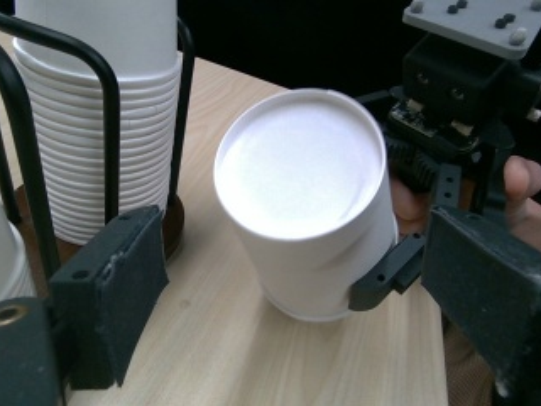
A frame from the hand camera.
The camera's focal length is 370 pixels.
### Compute the real length of the cup located at 301,185.
Judging from the image, the cup located at 301,185 is about 2.9 inches long.

### Can you estimate how wide the cup located at 301,185 actually is?
The cup located at 301,185 is approximately 1.9 inches in width.

### Report the depth value at the cup located at 301,185.
The cup located at 301,185 lies at roughly 4.4 inches from the camera.

